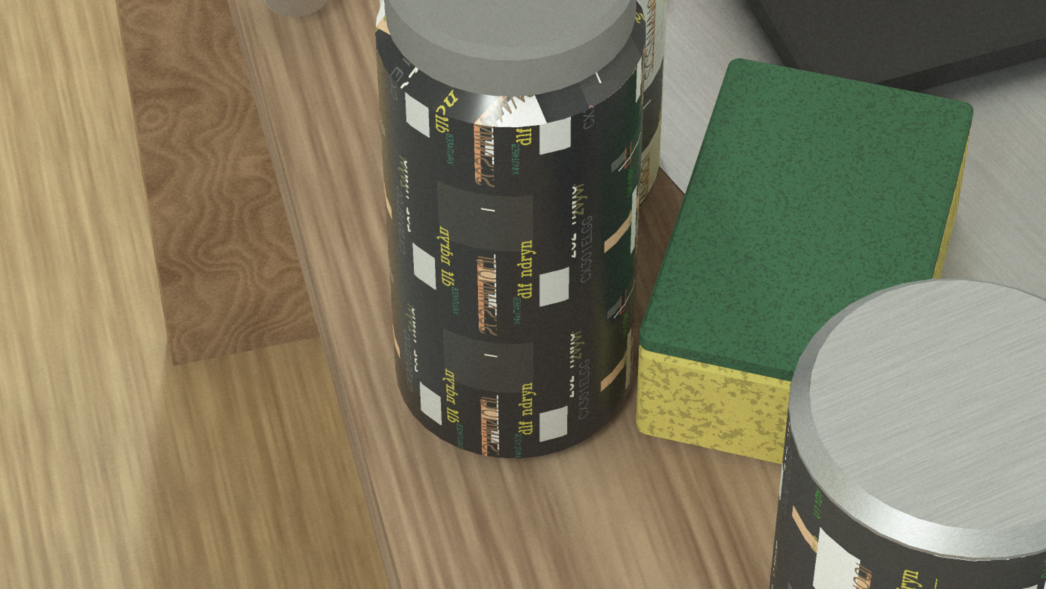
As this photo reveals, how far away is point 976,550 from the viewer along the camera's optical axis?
22.84 inches

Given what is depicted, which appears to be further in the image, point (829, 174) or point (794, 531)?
point (829, 174)

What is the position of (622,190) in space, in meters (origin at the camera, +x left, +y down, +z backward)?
(-0.023, -0.024, -0.668)

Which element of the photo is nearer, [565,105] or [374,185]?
[565,105]

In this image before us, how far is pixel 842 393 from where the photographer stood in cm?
60.2

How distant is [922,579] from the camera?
589mm

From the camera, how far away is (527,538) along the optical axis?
0.714m

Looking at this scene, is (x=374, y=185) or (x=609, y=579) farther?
(x=374, y=185)

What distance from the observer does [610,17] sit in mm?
627

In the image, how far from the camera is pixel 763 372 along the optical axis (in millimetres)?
700

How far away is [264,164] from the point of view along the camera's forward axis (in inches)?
58.96

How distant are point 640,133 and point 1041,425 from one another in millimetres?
125

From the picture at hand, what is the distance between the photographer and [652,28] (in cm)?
73.2

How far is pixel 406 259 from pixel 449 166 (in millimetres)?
46

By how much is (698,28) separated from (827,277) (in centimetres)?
13.7

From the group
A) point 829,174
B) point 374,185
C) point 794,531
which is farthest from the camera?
point 374,185

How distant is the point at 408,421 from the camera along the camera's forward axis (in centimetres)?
73.8

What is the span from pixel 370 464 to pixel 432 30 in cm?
14.8

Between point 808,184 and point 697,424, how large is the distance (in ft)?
0.223

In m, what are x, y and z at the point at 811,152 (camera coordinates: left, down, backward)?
(-0.074, -0.036, -0.743)

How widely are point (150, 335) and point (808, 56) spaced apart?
862mm

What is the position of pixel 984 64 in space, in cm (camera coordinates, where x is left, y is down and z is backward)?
(-12.9, -6.4, -81.1)

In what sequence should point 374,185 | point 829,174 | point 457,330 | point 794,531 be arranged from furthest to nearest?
point 374,185 > point 829,174 > point 457,330 > point 794,531
